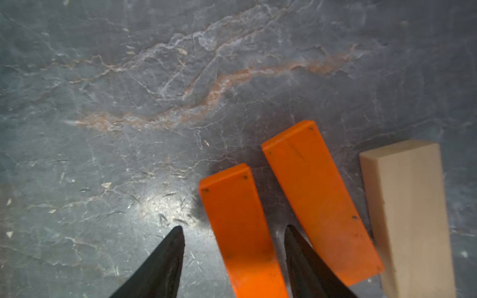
1. Which way should you move, and how far in each direction, so you point directly at the orange block at pixel <297, 154> (cm)? Format: JSON Positive means right and up.
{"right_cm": 3.2, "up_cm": 4.5}
2. How much more must the gripper move forward for its fingers to be level with the orange block at pixel <297, 154> (cm)? Format: JSON
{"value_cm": 1.2}
